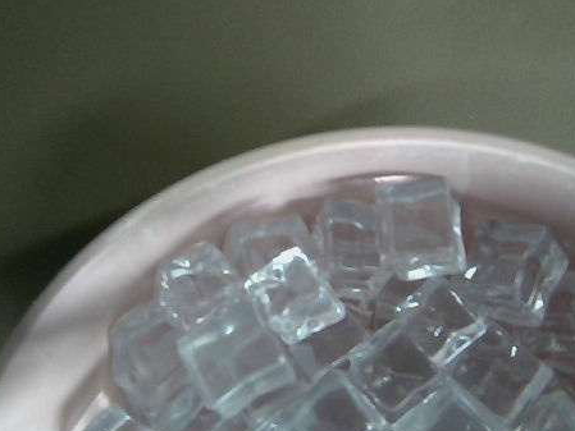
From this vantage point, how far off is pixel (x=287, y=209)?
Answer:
18 cm
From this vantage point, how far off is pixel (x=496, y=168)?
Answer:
13 cm
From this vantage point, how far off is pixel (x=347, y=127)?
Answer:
22 cm
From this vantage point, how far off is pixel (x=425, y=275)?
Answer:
17 cm
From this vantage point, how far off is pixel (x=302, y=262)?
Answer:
16 cm
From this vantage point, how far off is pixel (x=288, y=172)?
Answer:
14 cm
